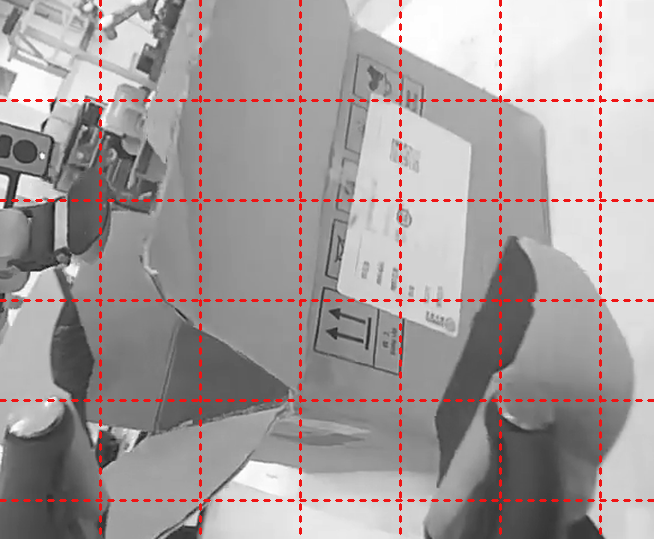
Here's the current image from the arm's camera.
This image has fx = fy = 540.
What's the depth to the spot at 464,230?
Its depth is about 12.6 inches.
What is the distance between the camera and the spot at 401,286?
I'd say 11.3 inches.
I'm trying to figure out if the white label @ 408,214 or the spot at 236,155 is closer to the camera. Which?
The spot at 236,155 is nearer the lens.
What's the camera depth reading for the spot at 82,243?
About 12.4 inches from the camera.
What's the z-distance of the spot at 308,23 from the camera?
11.0 inches, roughly.
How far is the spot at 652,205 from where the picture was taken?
Somewhere near 11.7 inches.
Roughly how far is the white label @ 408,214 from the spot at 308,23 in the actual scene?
Looks like 4.5 inches.
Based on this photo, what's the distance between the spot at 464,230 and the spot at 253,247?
About 5.7 inches apart.
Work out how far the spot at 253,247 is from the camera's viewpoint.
The camera is 9.0 inches from the spot at 253,247.
